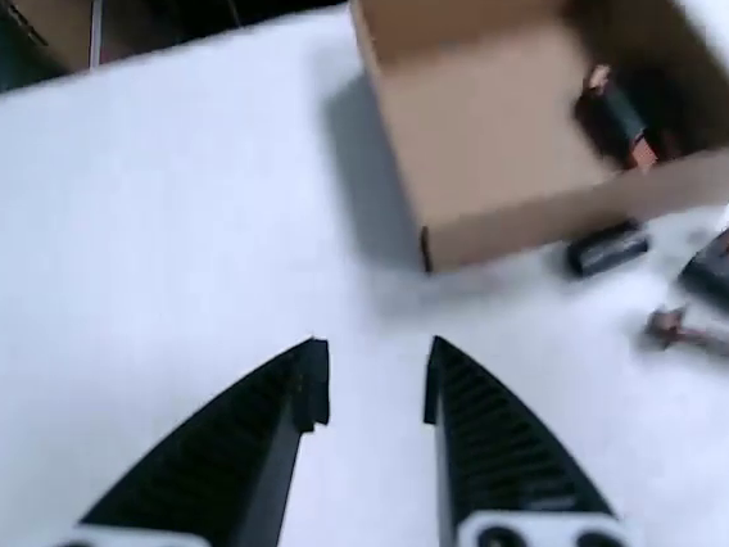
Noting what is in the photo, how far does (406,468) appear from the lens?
0.780 ft

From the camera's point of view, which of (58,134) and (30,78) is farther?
(30,78)

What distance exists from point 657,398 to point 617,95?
0.147m

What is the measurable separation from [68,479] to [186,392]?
62 millimetres

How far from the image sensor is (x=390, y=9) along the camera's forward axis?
31.4 cm

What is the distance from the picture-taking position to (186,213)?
318mm

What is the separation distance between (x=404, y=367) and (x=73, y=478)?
6.11 inches

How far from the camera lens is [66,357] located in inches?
11.29

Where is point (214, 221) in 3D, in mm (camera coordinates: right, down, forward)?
(-81, -28, 313)

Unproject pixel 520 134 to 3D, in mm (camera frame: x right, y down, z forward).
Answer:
(82, -73, 306)

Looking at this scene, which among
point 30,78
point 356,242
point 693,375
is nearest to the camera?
point 693,375

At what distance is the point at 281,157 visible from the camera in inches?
12.86

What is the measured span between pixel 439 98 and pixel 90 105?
0.223 metres

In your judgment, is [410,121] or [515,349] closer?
[515,349]

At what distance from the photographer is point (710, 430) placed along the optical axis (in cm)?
22.7

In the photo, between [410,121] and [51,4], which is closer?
[410,121]

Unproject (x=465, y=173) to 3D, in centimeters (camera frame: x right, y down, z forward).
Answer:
(5.2, -5.1, 29.9)

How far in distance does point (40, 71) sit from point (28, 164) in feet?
2.265

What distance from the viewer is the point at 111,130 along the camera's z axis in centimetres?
35.8

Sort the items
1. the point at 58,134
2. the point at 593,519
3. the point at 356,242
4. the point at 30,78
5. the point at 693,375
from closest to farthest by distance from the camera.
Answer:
1. the point at 593,519
2. the point at 693,375
3. the point at 356,242
4. the point at 58,134
5. the point at 30,78

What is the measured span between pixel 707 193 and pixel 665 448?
113 mm

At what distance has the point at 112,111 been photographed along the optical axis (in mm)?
366

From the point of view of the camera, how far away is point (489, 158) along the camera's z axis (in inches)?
11.87
